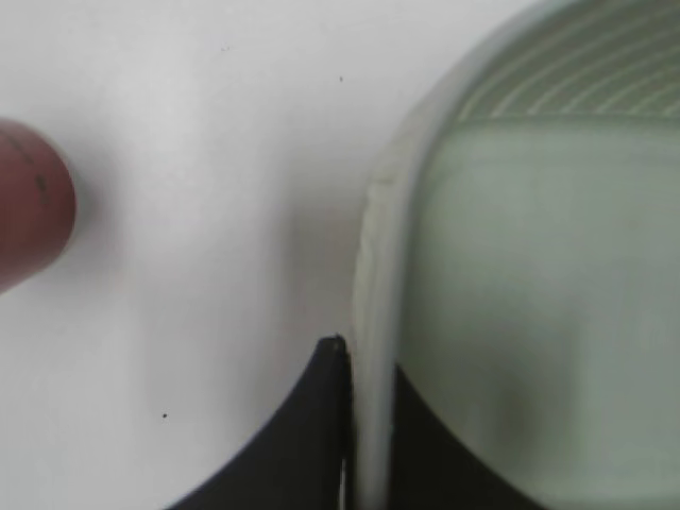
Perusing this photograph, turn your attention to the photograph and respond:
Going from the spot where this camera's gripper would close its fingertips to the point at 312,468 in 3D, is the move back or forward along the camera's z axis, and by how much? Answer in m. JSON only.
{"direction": "back", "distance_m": 0.048}

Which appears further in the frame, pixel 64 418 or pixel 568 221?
pixel 64 418

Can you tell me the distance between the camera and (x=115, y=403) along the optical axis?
0.199 metres

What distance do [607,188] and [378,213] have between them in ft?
0.248

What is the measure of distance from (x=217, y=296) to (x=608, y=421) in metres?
0.147

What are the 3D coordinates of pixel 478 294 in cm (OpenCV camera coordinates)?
(4.6, 1.8, 17.6)

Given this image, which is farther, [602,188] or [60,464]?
[60,464]

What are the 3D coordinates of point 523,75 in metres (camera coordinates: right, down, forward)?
(0.057, -0.052, 0.167)

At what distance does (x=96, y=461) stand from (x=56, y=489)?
0.062 ft

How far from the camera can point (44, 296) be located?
0.625 feet

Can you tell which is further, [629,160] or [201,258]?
[201,258]

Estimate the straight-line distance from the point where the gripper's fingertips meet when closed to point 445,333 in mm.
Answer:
66

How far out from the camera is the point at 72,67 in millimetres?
180

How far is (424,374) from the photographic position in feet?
0.585

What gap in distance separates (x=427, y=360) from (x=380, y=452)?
0.105 m

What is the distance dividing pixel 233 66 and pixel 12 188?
80 mm

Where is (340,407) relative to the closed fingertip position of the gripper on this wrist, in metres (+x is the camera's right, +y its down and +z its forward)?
(-0.003, -0.002, -0.025)

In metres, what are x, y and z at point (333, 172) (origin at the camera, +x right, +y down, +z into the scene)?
(-0.004, -0.025, 0.192)

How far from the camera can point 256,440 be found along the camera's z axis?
0.078 m

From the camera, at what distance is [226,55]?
18.3 centimetres

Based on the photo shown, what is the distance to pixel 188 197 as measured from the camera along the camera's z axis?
189mm

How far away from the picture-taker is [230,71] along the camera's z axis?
0.604 feet

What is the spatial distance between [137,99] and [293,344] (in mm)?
105

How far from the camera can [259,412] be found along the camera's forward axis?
0.204 meters

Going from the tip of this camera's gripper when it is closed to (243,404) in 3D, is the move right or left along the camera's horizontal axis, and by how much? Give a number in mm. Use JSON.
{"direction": "left", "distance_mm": 41}
